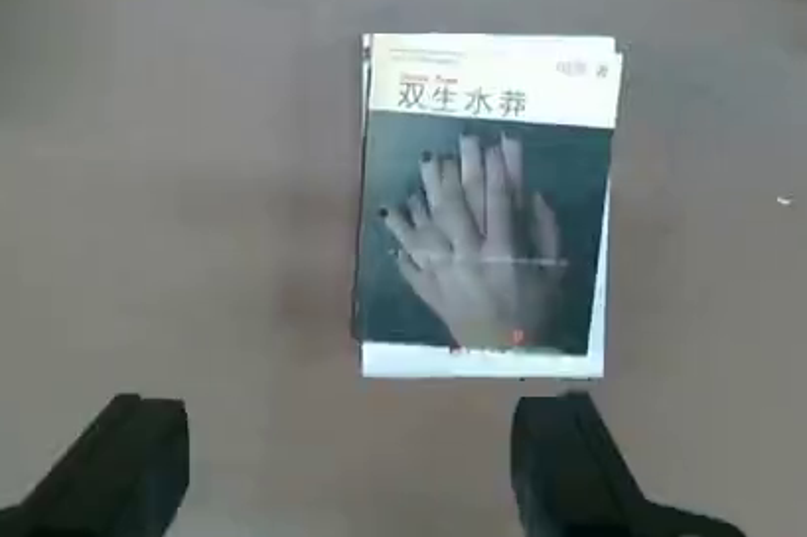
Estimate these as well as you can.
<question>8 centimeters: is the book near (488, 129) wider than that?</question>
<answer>Yes.</answer>
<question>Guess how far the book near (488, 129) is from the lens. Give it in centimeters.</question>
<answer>51.7</answer>
